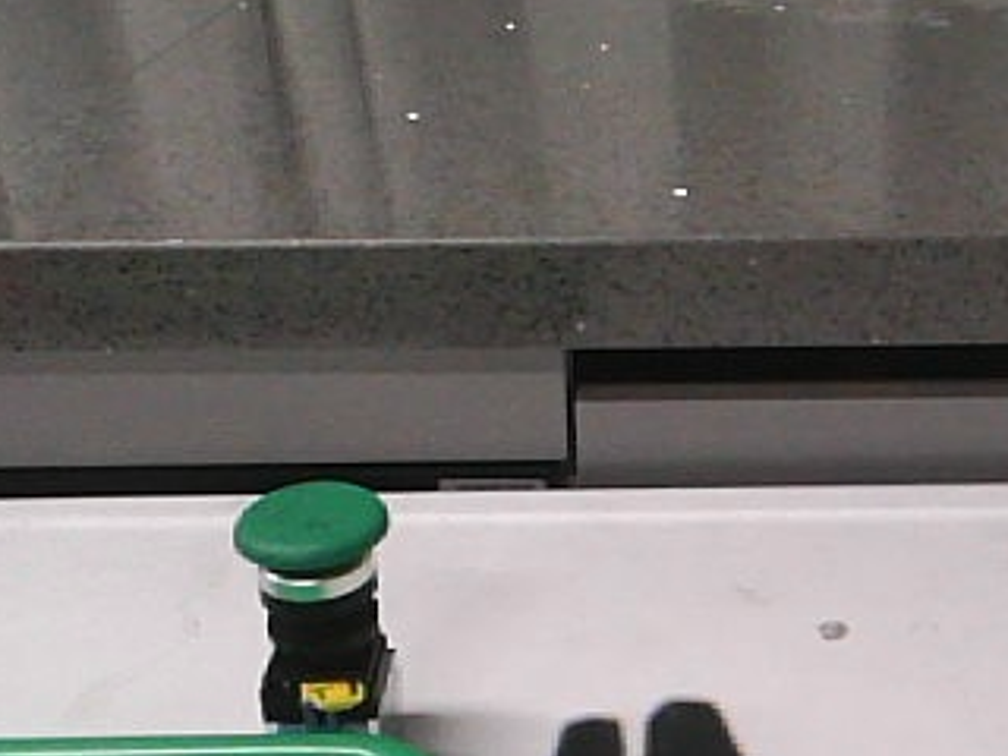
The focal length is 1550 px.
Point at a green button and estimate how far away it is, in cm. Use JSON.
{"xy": [310, 527], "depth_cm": 38.7}
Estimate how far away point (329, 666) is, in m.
0.39
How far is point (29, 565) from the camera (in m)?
0.53
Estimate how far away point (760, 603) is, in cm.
49.3
